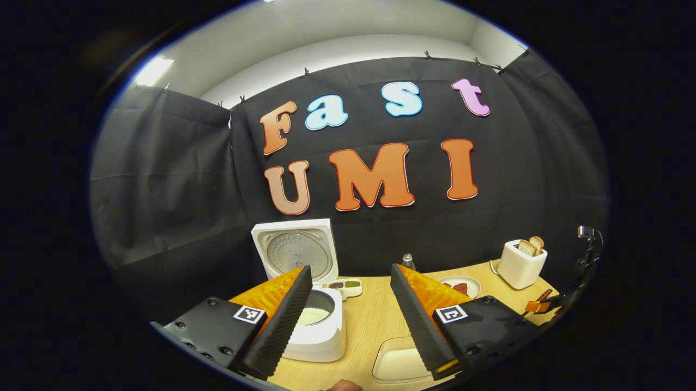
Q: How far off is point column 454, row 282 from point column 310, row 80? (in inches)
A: Roughly 57.6 in.
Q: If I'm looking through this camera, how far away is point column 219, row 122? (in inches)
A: The camera is 38.2 in from point column 219, row 122.
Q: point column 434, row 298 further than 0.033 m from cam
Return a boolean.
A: True
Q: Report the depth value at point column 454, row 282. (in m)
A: About 0.547 m from the camera.
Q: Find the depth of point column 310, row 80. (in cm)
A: About 86.9 cm.
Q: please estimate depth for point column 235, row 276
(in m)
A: Point column 235, row 276 sits about 0.806 m away.
